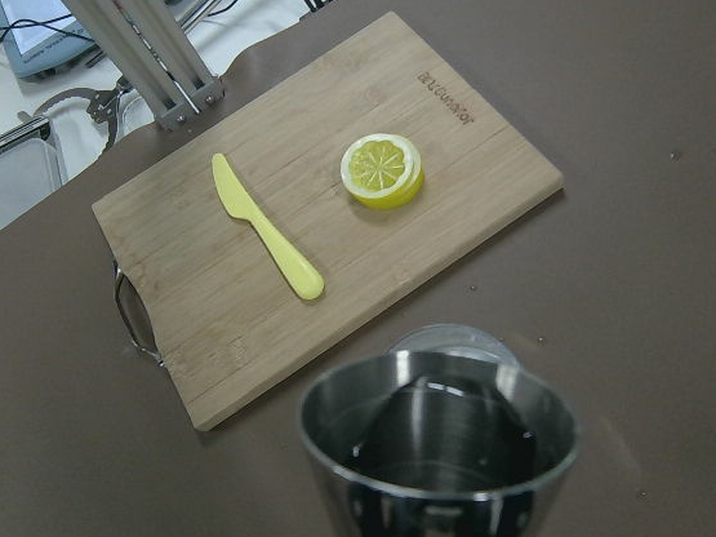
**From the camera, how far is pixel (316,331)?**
It's about 441 mm away.

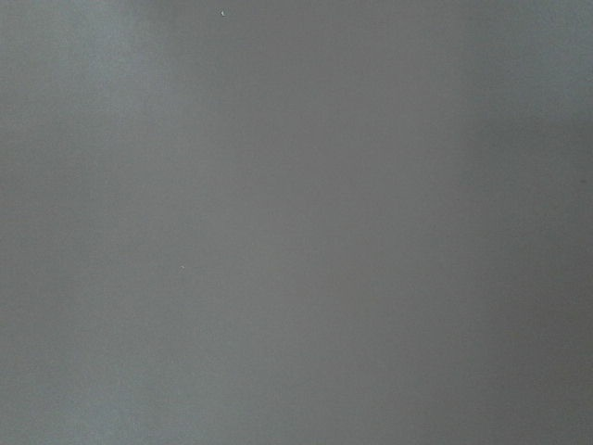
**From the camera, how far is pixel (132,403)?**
It's about 394 mm away.

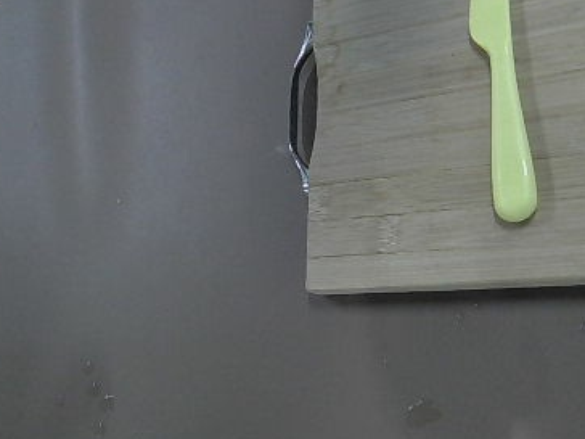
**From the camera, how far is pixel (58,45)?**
It's about 623 mm away.

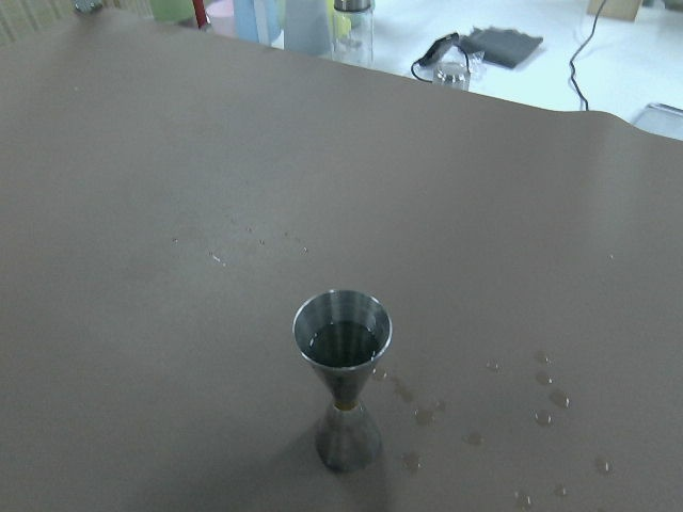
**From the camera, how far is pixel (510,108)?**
It's about 585 mm away.

